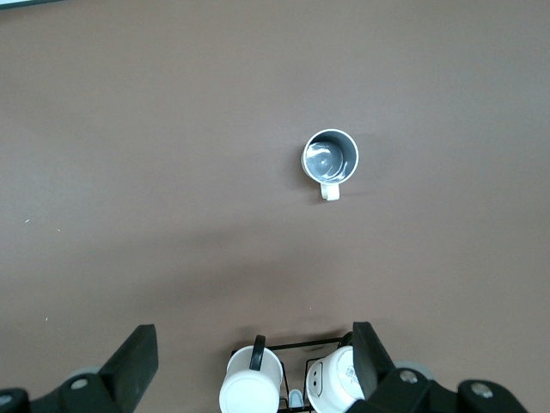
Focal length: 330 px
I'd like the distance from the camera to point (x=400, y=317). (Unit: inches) 24.4 in
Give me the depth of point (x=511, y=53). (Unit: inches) 22.5 in
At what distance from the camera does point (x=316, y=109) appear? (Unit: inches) 23.0 in
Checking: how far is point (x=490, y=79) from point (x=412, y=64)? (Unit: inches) 5.4 in
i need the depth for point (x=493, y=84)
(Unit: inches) 22.7 in
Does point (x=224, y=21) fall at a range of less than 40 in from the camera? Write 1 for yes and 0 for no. 1
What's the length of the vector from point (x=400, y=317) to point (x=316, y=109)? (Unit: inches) 16.2 in
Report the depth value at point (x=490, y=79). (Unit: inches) 22.7 in
